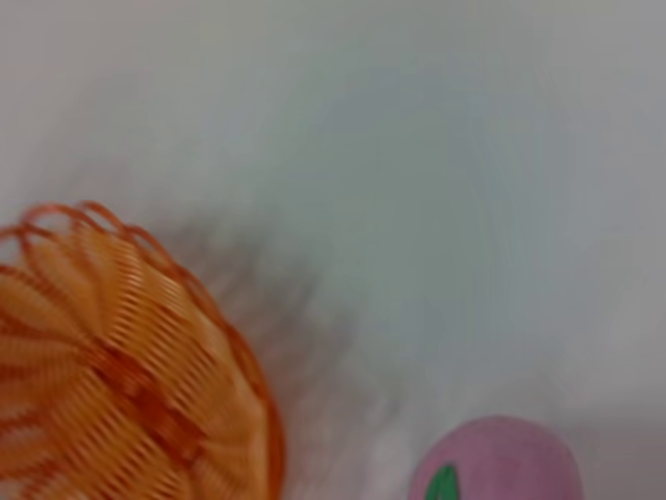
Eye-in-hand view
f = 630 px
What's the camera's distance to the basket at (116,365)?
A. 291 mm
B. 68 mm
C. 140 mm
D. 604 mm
A
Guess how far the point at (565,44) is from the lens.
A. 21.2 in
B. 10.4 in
B
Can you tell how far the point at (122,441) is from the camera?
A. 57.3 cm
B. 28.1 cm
B
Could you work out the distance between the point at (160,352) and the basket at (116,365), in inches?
0.9 in
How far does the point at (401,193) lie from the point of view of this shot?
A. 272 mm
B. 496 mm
A
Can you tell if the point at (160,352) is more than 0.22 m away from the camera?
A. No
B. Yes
B
